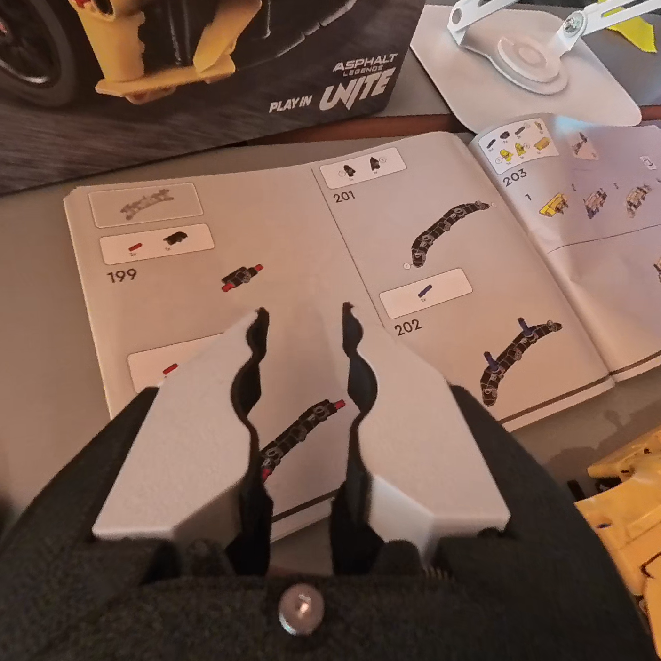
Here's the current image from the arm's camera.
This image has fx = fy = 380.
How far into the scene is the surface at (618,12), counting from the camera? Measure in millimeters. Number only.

362

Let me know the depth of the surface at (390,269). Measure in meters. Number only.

0.223

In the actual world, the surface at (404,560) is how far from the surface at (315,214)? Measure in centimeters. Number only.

20.2

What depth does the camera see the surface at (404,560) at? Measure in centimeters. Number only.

5.8

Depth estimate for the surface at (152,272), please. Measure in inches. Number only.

7.3

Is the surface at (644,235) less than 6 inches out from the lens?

No

